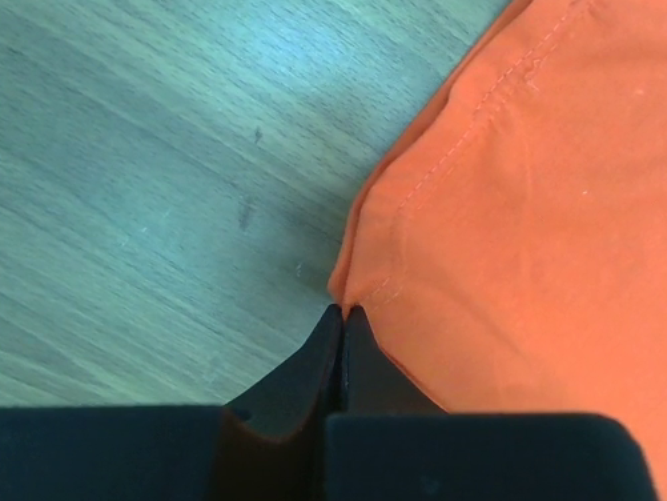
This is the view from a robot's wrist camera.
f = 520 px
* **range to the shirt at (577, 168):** 0.177 metres
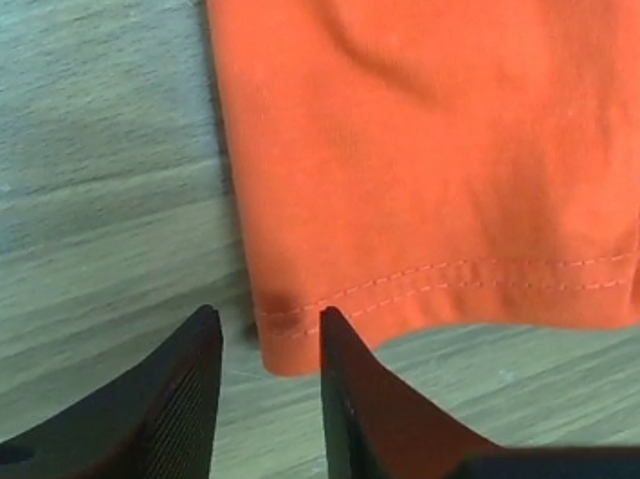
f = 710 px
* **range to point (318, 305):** 0.169 metres
